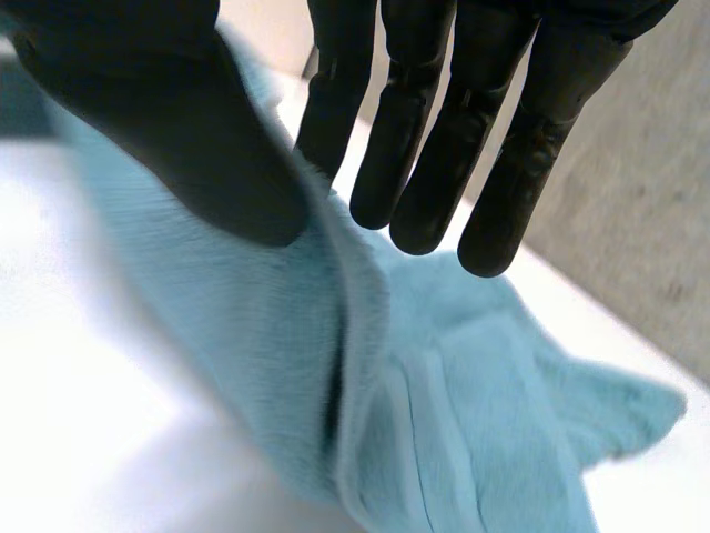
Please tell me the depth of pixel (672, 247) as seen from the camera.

0.550 meters

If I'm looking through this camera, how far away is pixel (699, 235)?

0.531 meters

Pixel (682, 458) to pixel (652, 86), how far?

0.434 meters

